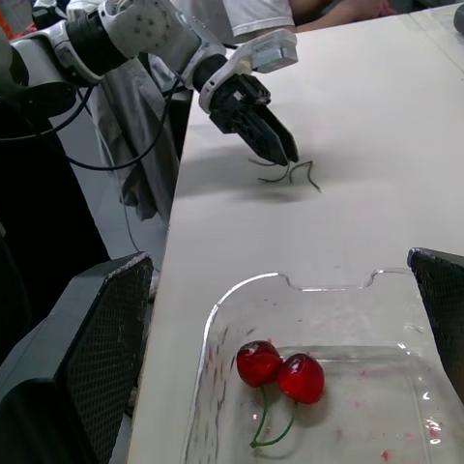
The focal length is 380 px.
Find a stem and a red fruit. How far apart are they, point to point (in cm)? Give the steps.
Stem: at (255, 444), depth ≈ 24.4 cm
Red fruit: at (258, 358), depth ≈ 25.7 cm
Difference in the image plane ≈ 5.2 cm
Depth difference = 25.7 − 24.4 = 1.3 cm
Distance = √(difference in the image plane² + depth difference²) = √(5.2² + 1.3²) = 5.4 cm
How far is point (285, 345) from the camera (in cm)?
28.8
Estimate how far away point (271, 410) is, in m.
0.26
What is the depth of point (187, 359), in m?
0.30
